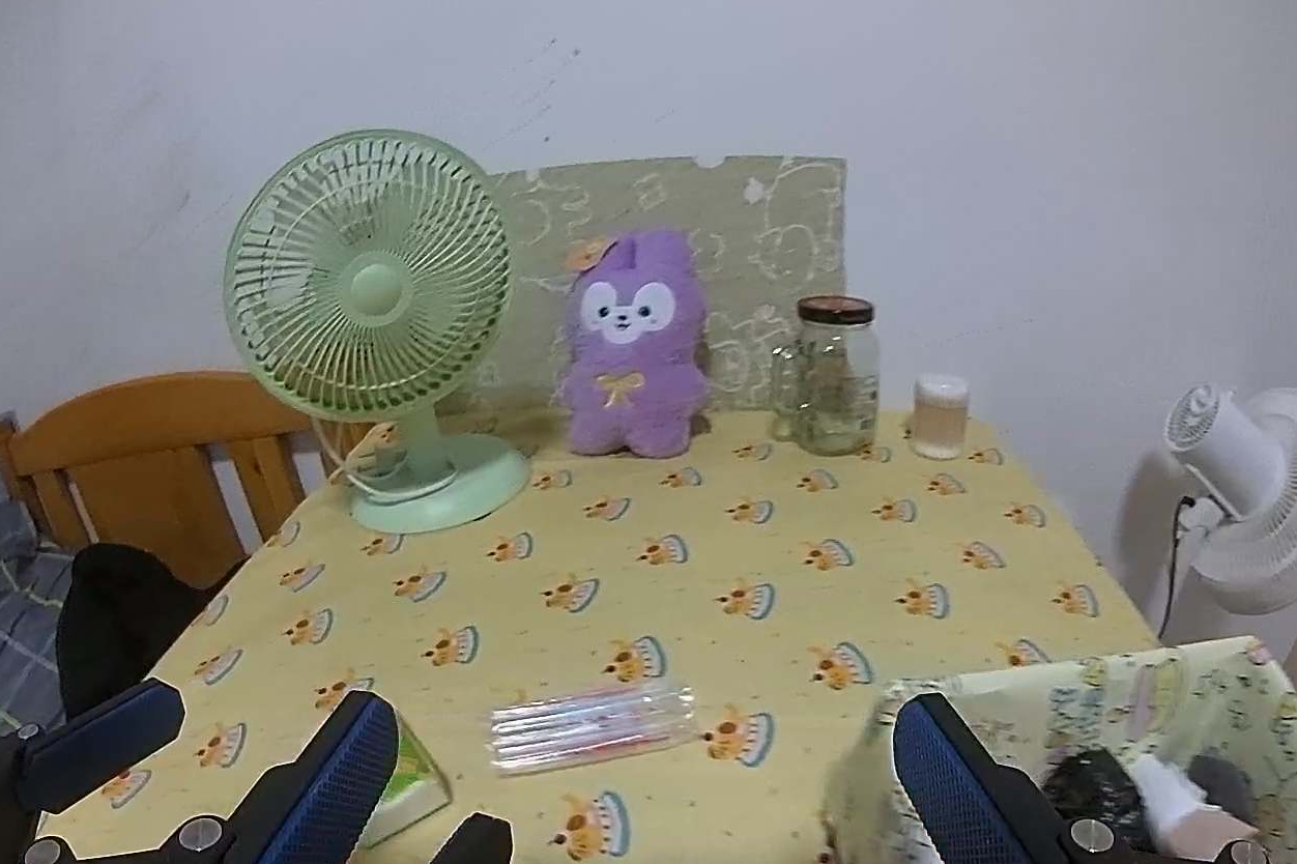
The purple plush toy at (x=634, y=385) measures 12.0 cm across.
